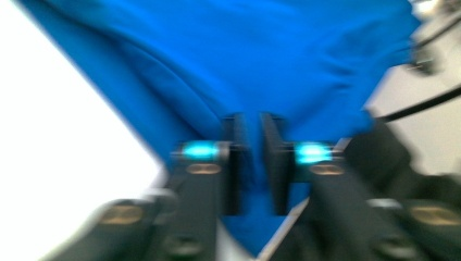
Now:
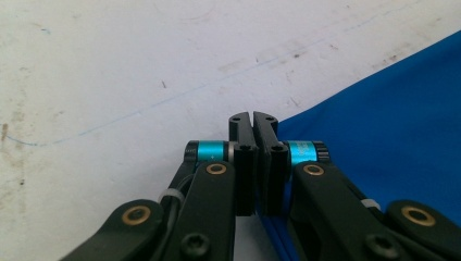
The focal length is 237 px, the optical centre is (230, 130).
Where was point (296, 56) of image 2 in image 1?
out of view
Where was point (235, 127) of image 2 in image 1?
on the gripper
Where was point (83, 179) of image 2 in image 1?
out of view
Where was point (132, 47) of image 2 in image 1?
out of view
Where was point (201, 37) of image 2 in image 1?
out of view
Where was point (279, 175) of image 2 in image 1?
on the gripper
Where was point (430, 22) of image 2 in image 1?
out of view
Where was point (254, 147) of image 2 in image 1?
on the gripper
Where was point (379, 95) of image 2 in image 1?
out of view
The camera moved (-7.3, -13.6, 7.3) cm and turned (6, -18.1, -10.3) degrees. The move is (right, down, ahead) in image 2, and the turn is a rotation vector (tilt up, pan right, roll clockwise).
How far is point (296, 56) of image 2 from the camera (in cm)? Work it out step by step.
Match in image 1: out of view, so can't triangulate
Depth by eye ≈ 17.1 cm
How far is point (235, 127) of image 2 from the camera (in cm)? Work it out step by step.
Match in image 1: it moves with the camera, so can't triangulate
Depth by eye ≈ 10.4 cm
